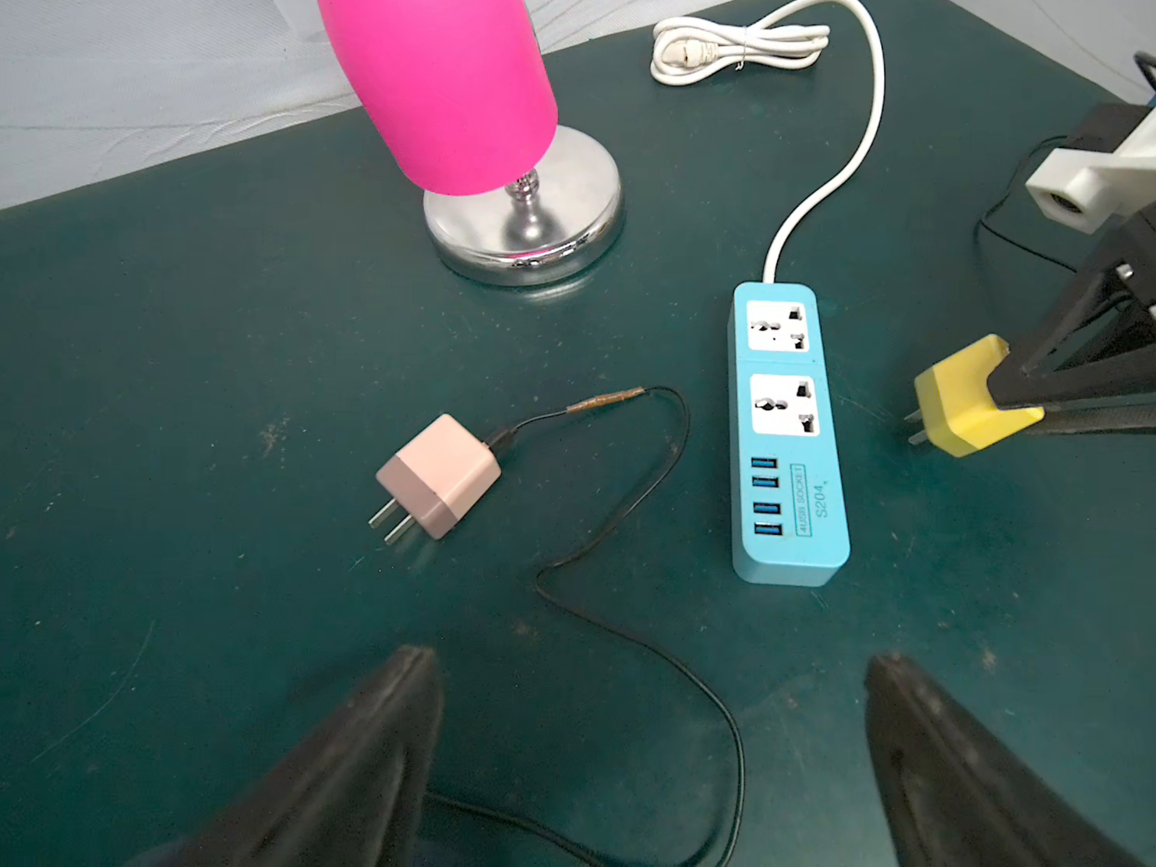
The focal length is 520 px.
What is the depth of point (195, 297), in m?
0.352
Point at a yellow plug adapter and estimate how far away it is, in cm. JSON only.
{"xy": [952, 394], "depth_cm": 25.3}
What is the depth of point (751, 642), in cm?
24.2
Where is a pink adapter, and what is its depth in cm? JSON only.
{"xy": [439, 475], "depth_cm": 25.7}
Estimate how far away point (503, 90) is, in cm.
21.3
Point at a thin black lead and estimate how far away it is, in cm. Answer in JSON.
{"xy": [687, 426], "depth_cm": 29.6}
